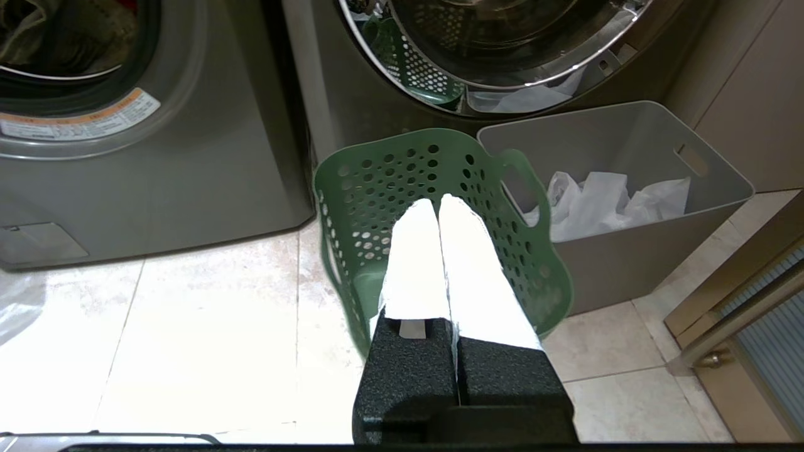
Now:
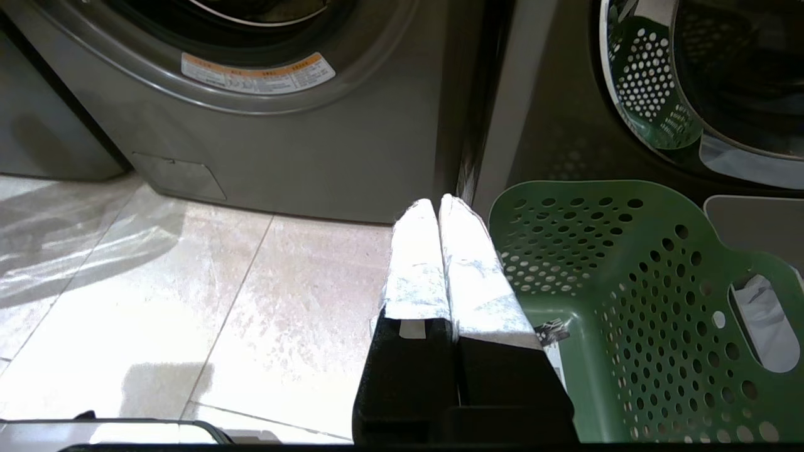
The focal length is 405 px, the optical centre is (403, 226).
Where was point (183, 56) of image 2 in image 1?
[1, 117]
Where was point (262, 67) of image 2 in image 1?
[88, 112]
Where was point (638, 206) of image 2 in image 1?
[436, 151]
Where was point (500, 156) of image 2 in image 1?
[326, 142]
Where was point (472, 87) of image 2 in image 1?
[282, 90]
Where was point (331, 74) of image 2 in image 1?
[157, 104]
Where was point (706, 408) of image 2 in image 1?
[517, 279]
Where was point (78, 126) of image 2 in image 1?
out of view
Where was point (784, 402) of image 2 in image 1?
[542, 243]
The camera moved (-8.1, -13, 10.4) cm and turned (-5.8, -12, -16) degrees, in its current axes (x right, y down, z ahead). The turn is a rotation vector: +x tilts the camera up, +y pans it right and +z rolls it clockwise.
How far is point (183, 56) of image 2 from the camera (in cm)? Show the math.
In image 1: (1, 117)
Lens distortion: small
Without the rotation = (1, 117) rotated by (5.8, 12, 16) degrees = (172, 7)
Disparity in y = 7 - 56 = -49 px
Pixels from centre = 7 - 226 = -219 px
Depth = (focal length * move down - pixels from centre * move ahead) / disparity = (405 * (-13) - (-219) * 10.4) / (-49) = (-5265 - (-2277.6)) / (-49) = -2987.4 / (-49) = 61.0 cm
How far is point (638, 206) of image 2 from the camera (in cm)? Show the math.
In image 1: (436, 151)
Lens distortion: small
Without the rotation = (436, 151) rotated by (5.8, 12, 16) degrees = (552, 129)
Disparity in x = 552 - 638 = -86 px
Pixels from centre = 552 - 403 = 149 px
Depth = (focal length * move right - pixels from centre * move ahead) / disparity = (405 * (-8.1) - 149 * 10.4) / (-86) = (-3280.5 - 1549.6) / (-86) = -4830.1 / (-86) = 56.2 cm
